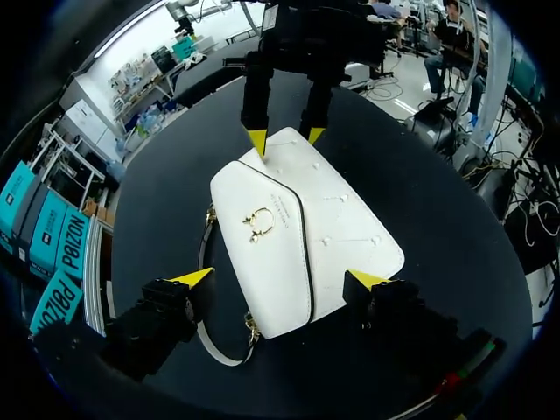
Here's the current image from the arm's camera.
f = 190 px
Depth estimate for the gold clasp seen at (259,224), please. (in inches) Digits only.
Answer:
7.1
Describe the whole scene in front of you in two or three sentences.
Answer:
A white handbag with gold-coloured hardware and a strap lies on a dark, rounded table, with black grippers with yellow tips around it. Turquoise and black boxes marked POIZON are stacked on the left. The background looks like a busy workshop or lab, with shelves, cables on the floor and people sitting on the right.
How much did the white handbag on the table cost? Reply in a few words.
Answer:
Can't tell from the photo.
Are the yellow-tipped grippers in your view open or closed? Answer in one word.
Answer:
Open
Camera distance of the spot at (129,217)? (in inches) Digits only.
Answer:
14.5
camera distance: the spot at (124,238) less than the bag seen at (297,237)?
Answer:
no
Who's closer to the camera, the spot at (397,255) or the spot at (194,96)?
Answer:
spot at (397,255)
